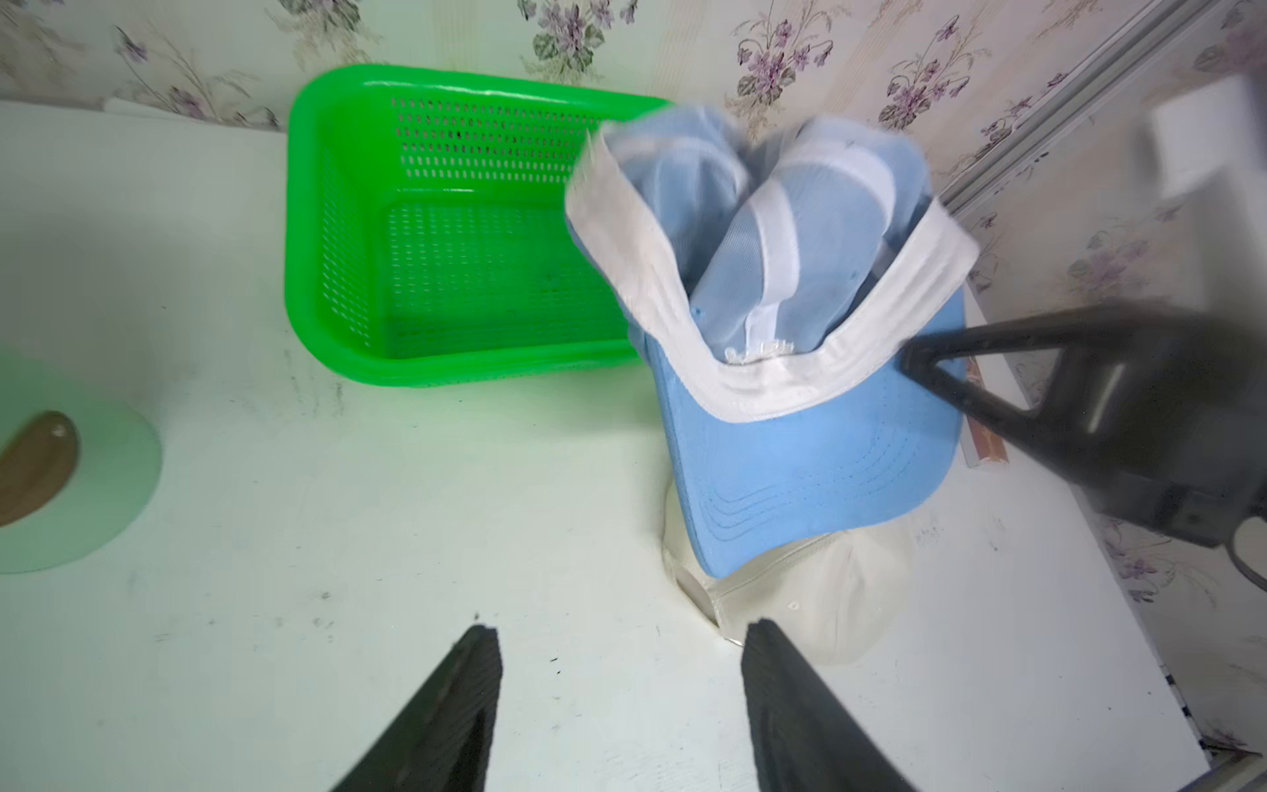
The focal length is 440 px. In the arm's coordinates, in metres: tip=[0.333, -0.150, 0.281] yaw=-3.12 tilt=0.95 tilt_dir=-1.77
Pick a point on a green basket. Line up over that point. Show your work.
Green basket: at (442, 282)
Going straight down, the gripper lands at: (519, 624)
Offset right in the picture ≈ -0.096 m
Offset up in the picture ≈ 0.267 m
Picture right, in the arm's axes = (cos(yaw), sin(yaw)) = (cos(-3.12), sin(-3.12)) = (-1.000, -0.022)
Picture up, in the arm's axes = (-sin(yaw), cos(yaw)) = (0.022, -1.000)
Move = offset right * picture right + offset up * picture up = -0.096 * (-1.000, -0.022) + 0.267 * (0.022, -1.000) = (0.102, -0.265) m
Target = tip + move = (0.333, -0.150) + (0.102, -0.265) = (0.435, -0.415) m
Distance to move = sqrt(0.102^2 + (-0.265)^2) = 0.284 m
Lined up before the move (within 0.02 m)? 0.284 >= 0.02, so no
